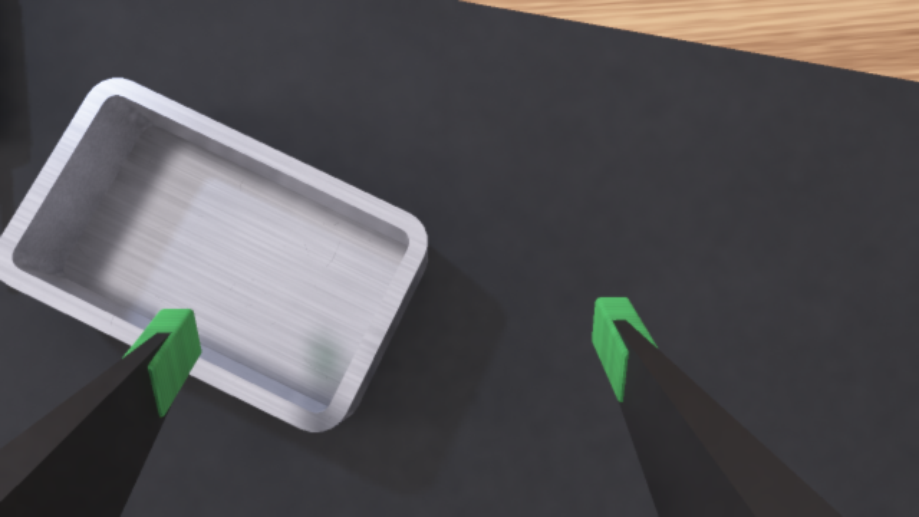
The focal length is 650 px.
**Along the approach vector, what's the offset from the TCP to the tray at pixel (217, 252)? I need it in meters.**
0.105 metres

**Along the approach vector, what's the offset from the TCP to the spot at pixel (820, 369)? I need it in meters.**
0.079 metres

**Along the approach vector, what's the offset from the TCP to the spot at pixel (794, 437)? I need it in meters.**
0.064 metres

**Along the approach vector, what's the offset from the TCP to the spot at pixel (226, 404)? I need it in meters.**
0.074 metres

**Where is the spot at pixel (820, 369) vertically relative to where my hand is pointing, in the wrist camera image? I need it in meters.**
Down: 0.071 metres

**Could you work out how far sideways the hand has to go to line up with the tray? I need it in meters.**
Left: 0.079 metres

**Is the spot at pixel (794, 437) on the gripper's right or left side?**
Right

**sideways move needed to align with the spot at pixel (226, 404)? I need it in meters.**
Left: 0.075 metres

